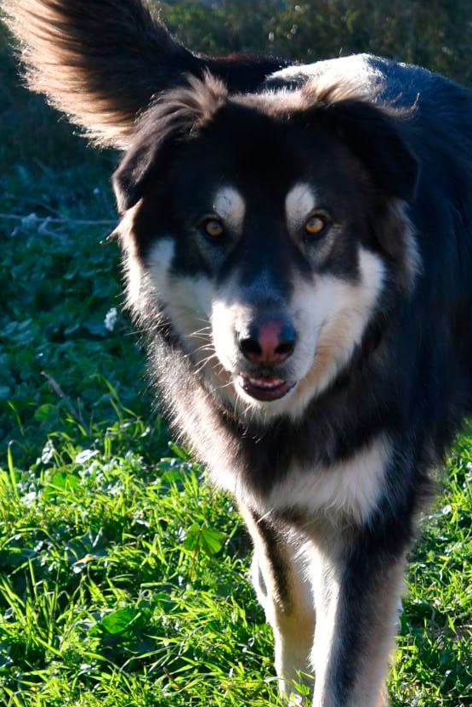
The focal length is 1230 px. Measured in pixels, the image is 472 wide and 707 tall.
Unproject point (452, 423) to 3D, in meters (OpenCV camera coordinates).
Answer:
(0.65, 0.21, 3.70)

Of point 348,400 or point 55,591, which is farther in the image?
point 55,591

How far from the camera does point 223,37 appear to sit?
9923 mm

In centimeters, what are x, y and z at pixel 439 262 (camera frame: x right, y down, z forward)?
(55, -25, 336)

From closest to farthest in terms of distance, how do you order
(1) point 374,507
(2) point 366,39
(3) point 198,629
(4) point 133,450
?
(1) point 374,507
(3) point 198,629
(4) point 133,450
(2) point 366,39

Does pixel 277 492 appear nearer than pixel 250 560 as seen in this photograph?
Yes

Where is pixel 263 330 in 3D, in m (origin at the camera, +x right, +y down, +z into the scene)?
(0.06, -0.05, 2.73)

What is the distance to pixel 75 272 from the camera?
266 inches

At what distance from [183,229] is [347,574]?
0.95 m

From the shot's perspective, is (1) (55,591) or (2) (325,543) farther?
(1) (55,591)

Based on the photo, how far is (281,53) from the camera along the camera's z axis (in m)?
9.55

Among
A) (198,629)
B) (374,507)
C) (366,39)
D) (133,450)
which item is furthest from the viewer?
(366,39)

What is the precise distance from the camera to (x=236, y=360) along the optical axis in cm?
281

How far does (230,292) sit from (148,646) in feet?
4.30

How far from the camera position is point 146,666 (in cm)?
360

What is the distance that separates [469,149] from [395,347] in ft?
3.63

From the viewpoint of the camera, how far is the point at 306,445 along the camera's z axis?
3113mm

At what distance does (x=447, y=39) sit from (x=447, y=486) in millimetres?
5484

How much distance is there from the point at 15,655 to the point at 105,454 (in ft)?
4.08

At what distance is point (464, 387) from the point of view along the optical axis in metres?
3.85

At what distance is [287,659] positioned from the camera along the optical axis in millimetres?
3389

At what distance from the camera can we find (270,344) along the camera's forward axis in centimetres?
274

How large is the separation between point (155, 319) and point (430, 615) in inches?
51.9
